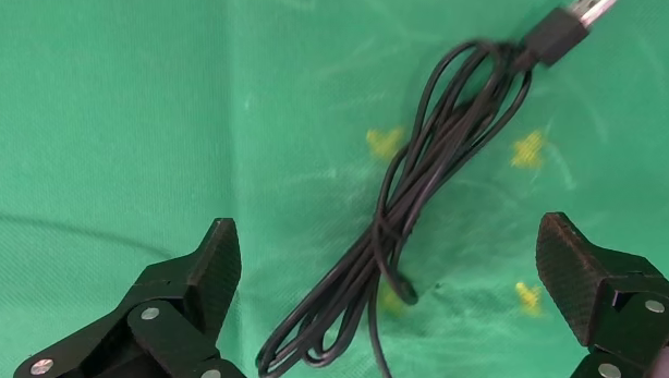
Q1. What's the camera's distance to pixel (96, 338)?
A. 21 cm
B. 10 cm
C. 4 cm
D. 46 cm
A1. B.

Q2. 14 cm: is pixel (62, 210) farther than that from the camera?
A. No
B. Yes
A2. B.

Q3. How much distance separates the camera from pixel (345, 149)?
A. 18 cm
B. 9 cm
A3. A.

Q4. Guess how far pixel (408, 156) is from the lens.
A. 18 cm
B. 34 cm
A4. A.

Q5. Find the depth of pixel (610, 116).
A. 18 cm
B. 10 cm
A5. A.

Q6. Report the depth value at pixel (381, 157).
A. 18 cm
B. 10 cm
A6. A.

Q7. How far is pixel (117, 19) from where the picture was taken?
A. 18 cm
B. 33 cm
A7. A.

